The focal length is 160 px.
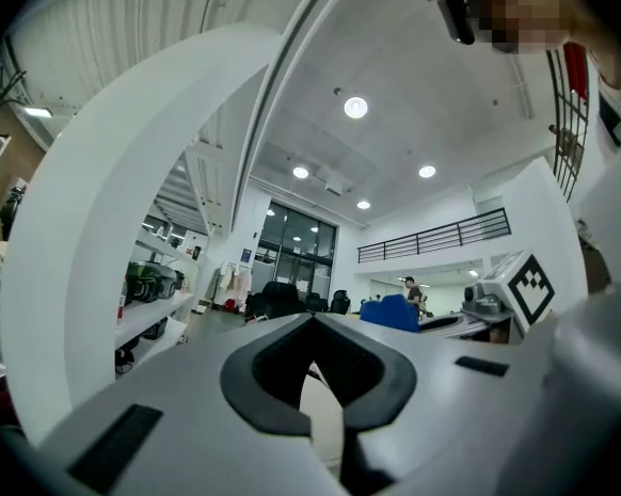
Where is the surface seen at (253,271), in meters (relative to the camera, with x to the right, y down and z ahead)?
(-2.033, 0.855, 5.566)

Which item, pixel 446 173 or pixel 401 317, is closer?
pixel 401 317

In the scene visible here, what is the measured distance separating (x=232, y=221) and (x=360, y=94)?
4908mm

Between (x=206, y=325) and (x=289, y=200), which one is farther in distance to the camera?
(x=289, y=200)

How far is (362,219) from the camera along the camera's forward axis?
8058 millimetres

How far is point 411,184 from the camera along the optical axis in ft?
17.747

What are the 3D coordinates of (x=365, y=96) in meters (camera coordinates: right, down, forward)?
(1.459, -3.954, 3.057)

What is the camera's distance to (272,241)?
6126 mm

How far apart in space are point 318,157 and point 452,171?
5.009 m

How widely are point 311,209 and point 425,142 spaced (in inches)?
197.05

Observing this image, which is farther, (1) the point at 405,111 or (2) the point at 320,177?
(2) the point at 320,177

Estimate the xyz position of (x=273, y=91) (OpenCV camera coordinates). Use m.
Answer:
(-0.338, -1.409, 1.051)

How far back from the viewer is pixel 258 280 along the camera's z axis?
5.606 m

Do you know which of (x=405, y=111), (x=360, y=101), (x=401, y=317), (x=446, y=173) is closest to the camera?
(x=401, y=317)

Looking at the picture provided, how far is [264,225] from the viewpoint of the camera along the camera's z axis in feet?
19.850

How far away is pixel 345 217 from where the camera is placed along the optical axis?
7203 mm

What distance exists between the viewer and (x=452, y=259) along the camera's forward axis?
12.878ft

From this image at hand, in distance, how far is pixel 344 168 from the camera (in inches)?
220.60

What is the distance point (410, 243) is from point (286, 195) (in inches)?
204.52

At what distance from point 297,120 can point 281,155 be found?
1619mm

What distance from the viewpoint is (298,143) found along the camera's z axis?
4921 mm

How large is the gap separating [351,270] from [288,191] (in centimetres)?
439.7

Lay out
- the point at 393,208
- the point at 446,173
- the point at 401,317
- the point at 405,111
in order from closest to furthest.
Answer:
the point at 401,317
the point at 405,111
the point at 446,173
the point at 393,208
